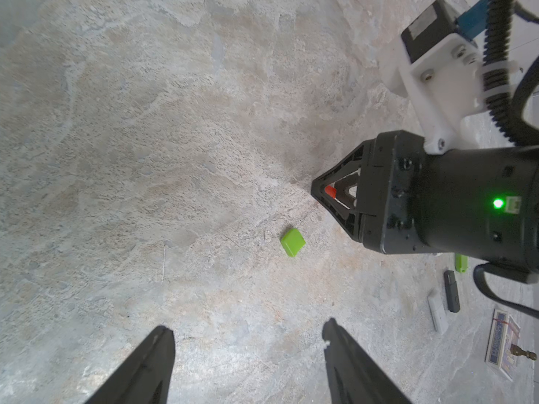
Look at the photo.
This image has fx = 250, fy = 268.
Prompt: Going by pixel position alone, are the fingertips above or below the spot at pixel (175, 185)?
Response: below

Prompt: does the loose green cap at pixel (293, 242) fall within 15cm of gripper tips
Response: yes

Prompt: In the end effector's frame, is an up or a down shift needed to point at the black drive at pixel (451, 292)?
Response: down

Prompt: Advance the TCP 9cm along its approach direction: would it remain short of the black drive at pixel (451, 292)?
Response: yes

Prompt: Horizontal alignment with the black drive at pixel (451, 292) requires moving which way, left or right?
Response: right

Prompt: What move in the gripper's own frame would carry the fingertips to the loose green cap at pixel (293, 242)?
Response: right: 3.6cm; down: 4.0cm; forward: 10.6cm

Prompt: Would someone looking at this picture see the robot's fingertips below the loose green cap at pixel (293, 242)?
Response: yes

